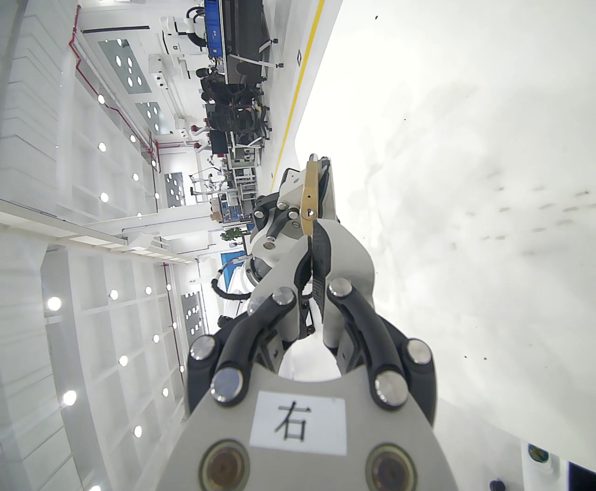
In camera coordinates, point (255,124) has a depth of 410.8 cm.
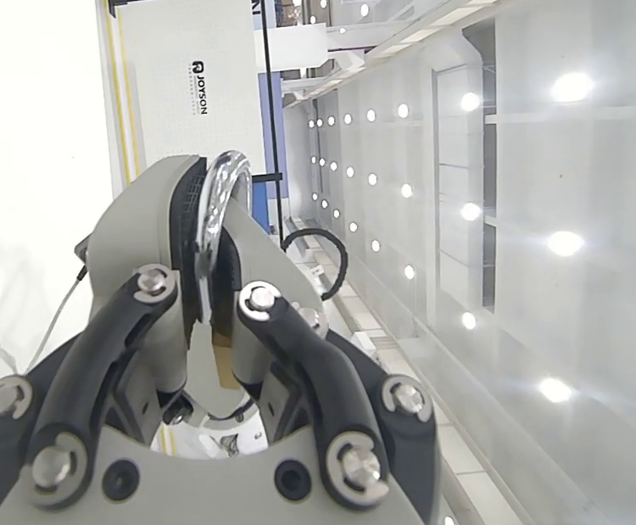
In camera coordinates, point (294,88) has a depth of 731.0 cm.
